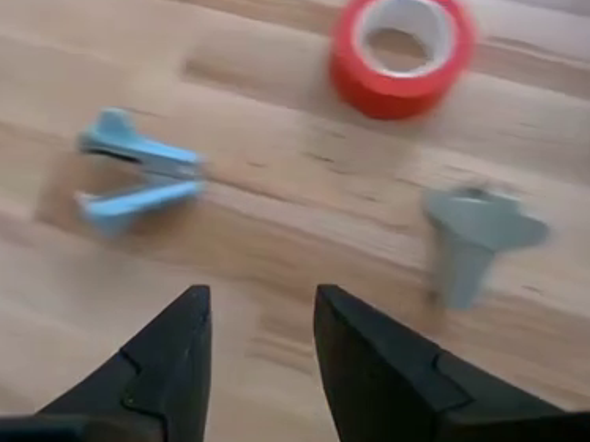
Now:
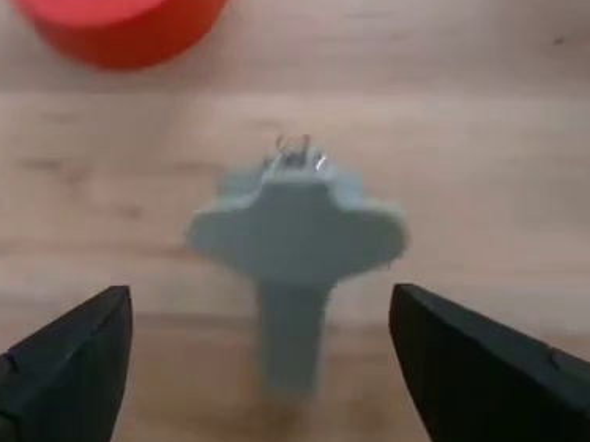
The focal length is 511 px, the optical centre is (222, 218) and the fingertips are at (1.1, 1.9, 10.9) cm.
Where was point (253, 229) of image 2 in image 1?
[477, 213]
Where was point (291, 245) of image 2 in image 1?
[490, 225]
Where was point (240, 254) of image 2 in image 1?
[461, 224]
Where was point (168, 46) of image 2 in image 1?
[410, 113]
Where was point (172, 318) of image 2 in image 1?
[380, 259]
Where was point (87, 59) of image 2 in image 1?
[358, 108]
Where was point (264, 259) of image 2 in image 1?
[472, 229]
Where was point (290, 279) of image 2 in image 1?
[480, 242]
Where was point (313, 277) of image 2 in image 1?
[492, 243]
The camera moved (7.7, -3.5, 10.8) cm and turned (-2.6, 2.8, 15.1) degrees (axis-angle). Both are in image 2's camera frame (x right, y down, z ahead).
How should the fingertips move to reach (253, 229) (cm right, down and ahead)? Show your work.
Match in image 1: (477, 213)
Lens distortion: small
Without the rotation = (477, 213) rotated by (2.6, -2.8, -15.1) degrees = (435, 129)
Shift in x = 435 - 253 = 182 px
Pixels from centre = 435 - 222 = 213 px
Depth = (focal length * move right - pixels from centre * move ahead) / shift = (511 * 7.7 - 213 * 10.8) / 182 = (3934.7 - 2300.4) / 182 = 1634.3 / 182 = 9.0 cm
Right of the camera = (x - centre x) * depth / focal length = (253 - 222) * 9.0 / 511 = 0.5 cm
Down from the camera = (y - centre y) * depth / focal length = (229 - 218) * 9.0 / 511 = 0.2 cm
Offset = (right, down, depth) - fingertips = (0.5, 0.2, 9.0) - (1.1, 1.9, 10.9) = (-0.6, -1.7, -1.9) cm
Between the fingers? no
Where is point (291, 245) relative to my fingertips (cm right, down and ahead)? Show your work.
Match in image 1: (490, 225)
Lens distortion: small
Without the rotation = (490, 225) rotated by (2.6, -2.8, -15.1) degrees = (450, 137)
Shift in x = 450 - 291 = 159 px
Pixels from centre = 450 - 222 = 228 px
Depth = (focal length * move right - pixels from centre * move ahead) / shift = (511 * 7.7 - 228 * 10.8) / 159 = (3934.7 - 2462.4) / 159 = 1472.3 / 159 = 9.3 cm
Right of the camera = (x - centre x) * depth / focal length = (291 - 222) * 9.3 / 511 = 1.3 cm
Down from the camera = (y - centre y) * depth / focal length = (245 - 218) * 9.3 / 511 = 0.5 cm
Offset = (right, down, depth) - fingertips = (1.3, 0.5, 9.3) - (1.1, 1.9, 10.9) = (0.2, -1.4, -1.6) cm
Between the fingers? no
